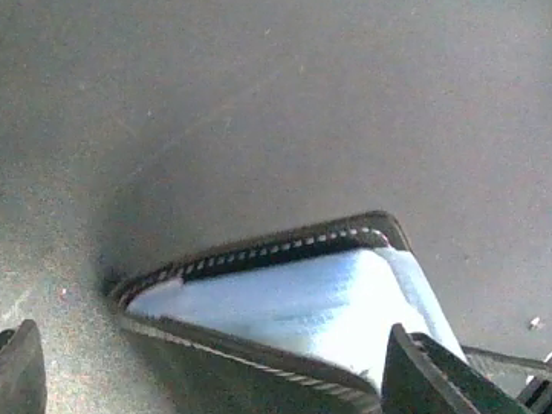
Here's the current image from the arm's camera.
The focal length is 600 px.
The card holder at (286, 318) on the left side of the tool?
1: No 2: Yes
Answer: 1: No
Is the gripper going to be short of the card holder at (286, 318) even after moving 4.1 cm in the direction it points?
1: No 2: Yes
Answer: 1: No
